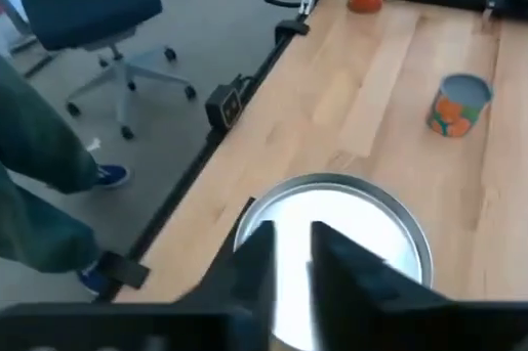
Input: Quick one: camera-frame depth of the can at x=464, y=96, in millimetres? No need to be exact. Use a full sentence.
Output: The camera is separated from the can at x=464, y=96 by 418 mm.
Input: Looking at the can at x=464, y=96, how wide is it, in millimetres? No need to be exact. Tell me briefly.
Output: The can at x=464, y=96 has a width of 57 mm.
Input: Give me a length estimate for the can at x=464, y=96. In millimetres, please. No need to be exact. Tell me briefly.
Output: Tip to tip, the can at x=464, y=96 measures about 83 mm.
